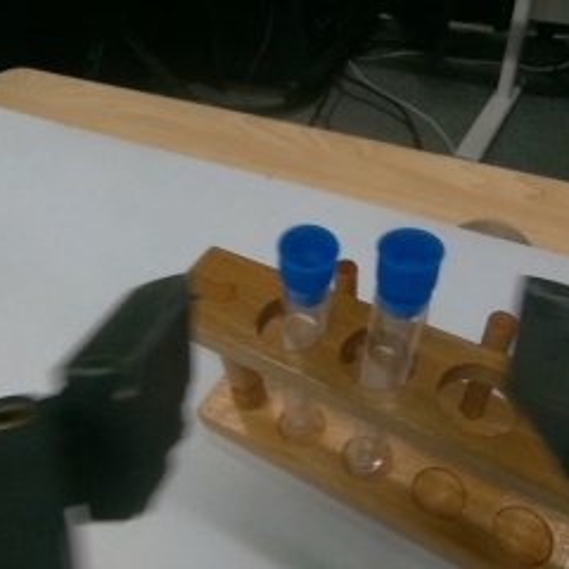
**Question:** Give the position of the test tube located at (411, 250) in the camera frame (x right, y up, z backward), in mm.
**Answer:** (28, 8, -128)

